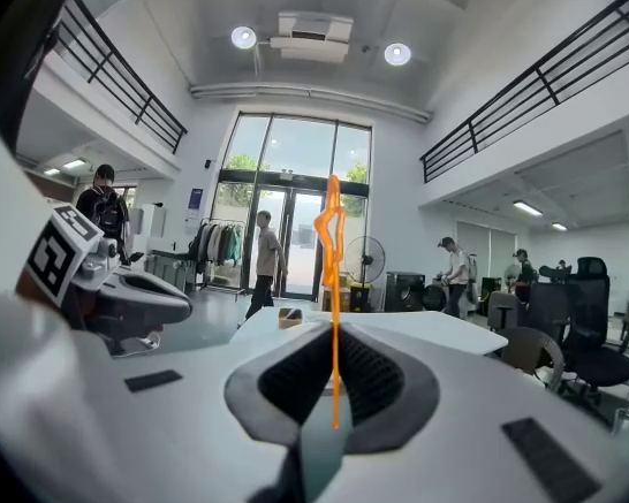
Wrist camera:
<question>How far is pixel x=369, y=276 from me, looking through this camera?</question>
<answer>9.4 feet</answer>
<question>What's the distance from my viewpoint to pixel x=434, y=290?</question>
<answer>8.7 feet</answer>
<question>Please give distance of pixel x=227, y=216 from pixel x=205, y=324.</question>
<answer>8.1 feet</answer>
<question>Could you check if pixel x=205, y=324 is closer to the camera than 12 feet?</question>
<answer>Yes</answer>
